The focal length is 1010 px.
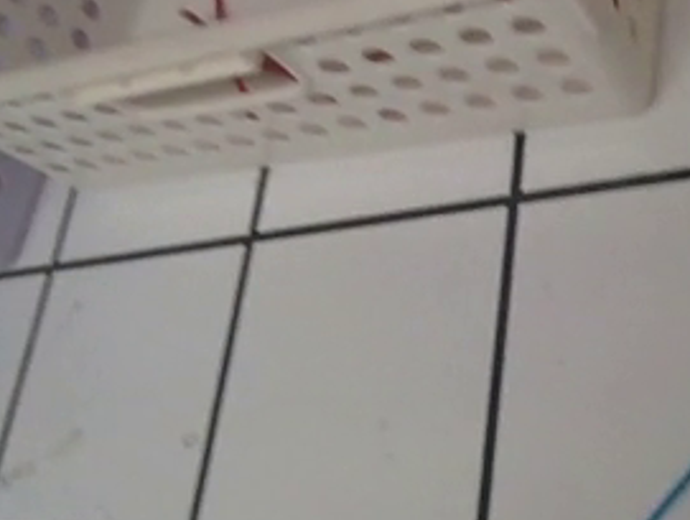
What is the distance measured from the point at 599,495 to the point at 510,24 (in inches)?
4.59

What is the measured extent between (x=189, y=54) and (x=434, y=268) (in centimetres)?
9.1

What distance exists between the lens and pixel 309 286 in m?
0.325

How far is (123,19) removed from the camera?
1.432 ft

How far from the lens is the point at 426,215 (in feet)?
1.014

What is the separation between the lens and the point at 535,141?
11.66 inches

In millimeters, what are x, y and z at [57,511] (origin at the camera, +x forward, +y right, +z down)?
(349, -95, 84)

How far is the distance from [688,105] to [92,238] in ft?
0.763

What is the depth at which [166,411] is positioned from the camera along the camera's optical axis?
339 millimetres

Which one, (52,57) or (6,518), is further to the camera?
(52,57)

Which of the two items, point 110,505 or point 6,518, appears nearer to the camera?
point 110,505

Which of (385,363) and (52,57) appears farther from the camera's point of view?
(52,57)

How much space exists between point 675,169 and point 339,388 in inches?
4.58

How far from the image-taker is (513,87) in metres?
0.272

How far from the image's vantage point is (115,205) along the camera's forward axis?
1.313 feet

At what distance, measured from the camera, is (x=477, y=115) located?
294 mm

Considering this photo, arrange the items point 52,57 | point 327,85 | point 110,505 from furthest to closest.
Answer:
point 52,57
point 110,505
point 327,85

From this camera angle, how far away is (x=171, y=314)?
0.356m

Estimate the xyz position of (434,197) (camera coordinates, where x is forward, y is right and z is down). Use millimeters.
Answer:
(310, 28, -19)

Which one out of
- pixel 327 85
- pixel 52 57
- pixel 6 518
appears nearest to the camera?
pixel 327 85

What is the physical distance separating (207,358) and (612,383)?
0.467 feet

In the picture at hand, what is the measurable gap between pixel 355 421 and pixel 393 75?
0.099 m

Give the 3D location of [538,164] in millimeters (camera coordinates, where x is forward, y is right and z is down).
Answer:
(292, 57, -28)
